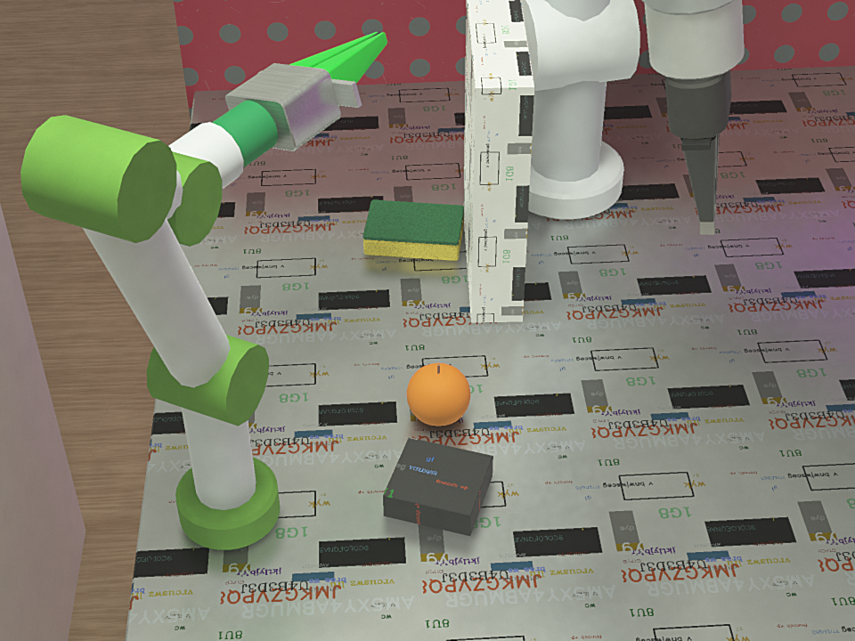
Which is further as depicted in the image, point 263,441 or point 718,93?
point 263,441

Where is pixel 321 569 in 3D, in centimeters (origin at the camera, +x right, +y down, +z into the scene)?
(-9.2, 21.4, 118.2)

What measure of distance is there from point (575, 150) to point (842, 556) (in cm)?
55.4

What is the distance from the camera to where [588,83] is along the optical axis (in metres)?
1.473

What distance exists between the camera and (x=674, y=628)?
113.3 cm

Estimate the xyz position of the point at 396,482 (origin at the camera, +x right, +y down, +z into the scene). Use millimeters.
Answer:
(-27, 144, 1218)

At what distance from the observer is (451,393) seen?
4.190 ft

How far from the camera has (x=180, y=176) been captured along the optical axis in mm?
1046

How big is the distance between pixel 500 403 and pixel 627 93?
59.6cm

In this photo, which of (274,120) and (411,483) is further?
(411,483)

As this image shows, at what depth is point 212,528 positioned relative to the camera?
3.861 feet

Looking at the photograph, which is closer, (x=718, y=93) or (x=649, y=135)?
(x=718, y=93)

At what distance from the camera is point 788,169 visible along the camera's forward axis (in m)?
1.629

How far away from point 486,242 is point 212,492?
376 millimetres

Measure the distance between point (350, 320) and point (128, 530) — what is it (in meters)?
1.073

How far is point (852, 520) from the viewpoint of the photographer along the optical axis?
1.219 m

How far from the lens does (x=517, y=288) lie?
1.394 meters
